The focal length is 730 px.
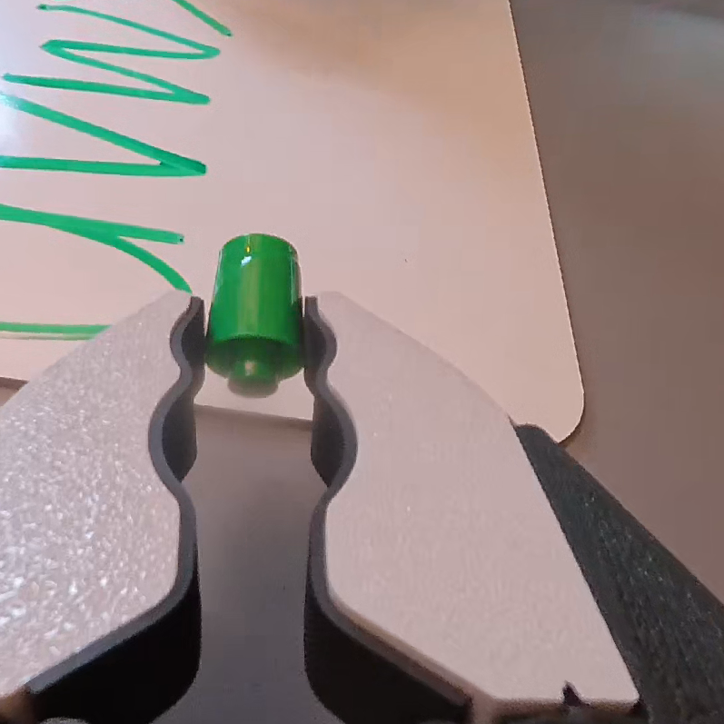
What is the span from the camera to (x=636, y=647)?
2.88 inches

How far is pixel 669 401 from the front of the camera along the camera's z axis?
0.22 meters

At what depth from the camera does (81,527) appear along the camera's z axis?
76 millimetres

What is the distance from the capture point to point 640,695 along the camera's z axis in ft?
0.23

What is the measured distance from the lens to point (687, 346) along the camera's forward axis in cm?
23.0

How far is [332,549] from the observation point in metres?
0.08

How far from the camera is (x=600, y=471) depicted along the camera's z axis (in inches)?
7.80

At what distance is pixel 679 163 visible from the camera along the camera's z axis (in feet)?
0.92

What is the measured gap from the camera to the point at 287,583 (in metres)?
0.16
